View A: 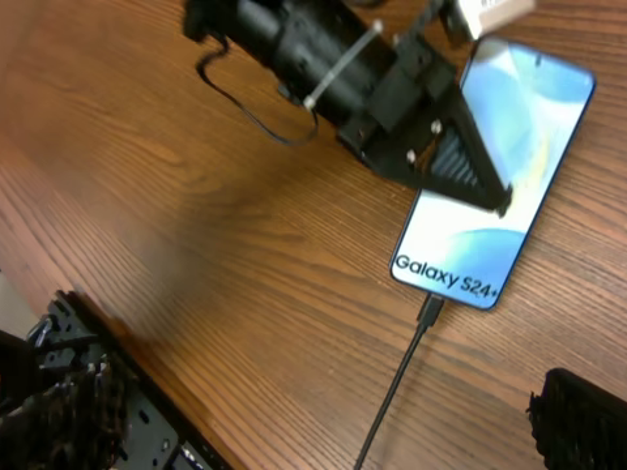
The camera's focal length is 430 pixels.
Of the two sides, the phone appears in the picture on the right.
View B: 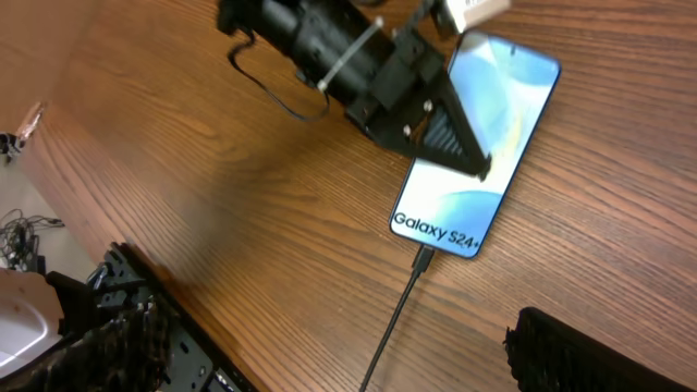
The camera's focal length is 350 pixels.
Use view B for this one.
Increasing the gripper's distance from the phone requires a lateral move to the left.
